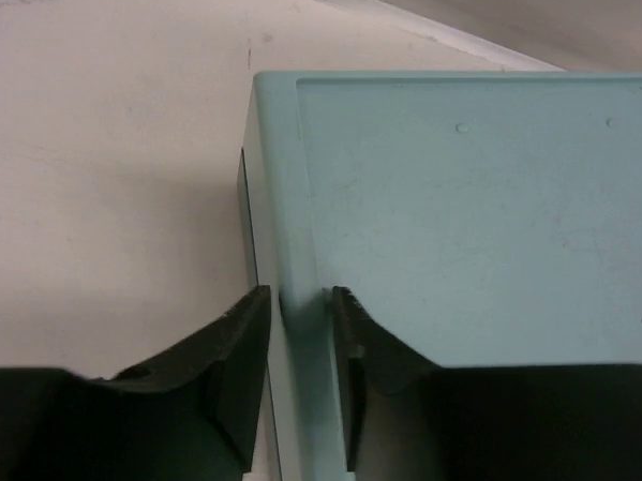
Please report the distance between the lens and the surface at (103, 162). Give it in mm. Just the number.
295
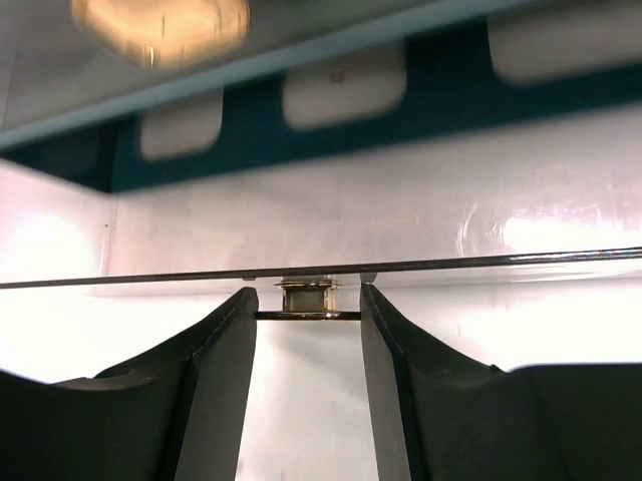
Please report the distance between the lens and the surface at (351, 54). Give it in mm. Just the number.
210
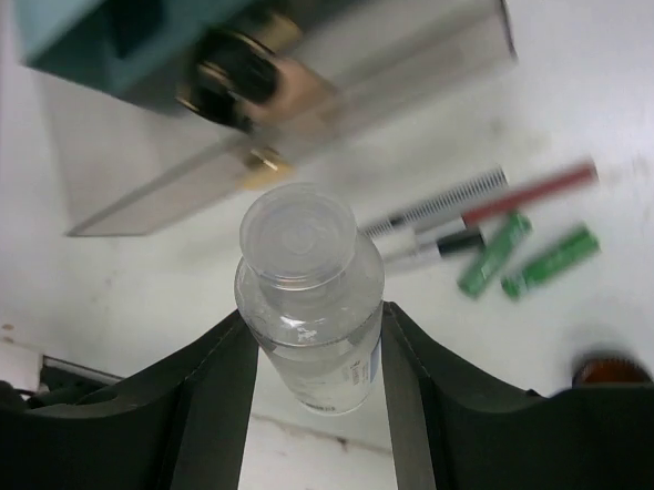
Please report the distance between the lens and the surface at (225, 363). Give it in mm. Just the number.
102
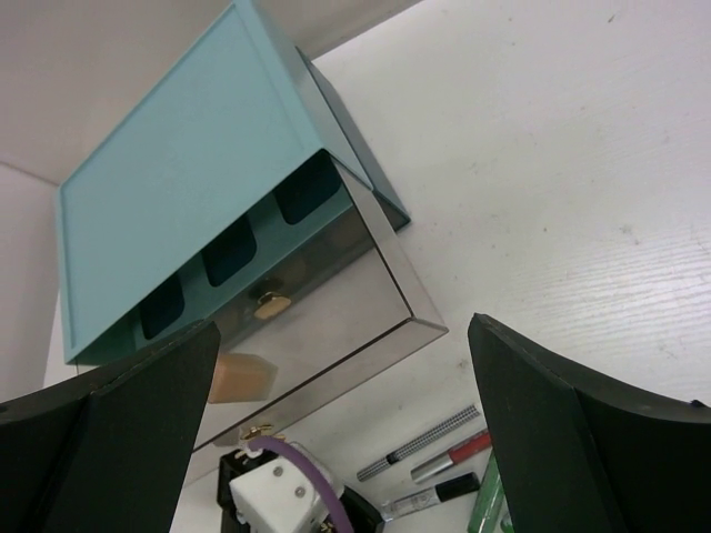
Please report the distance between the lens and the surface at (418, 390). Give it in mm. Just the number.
399
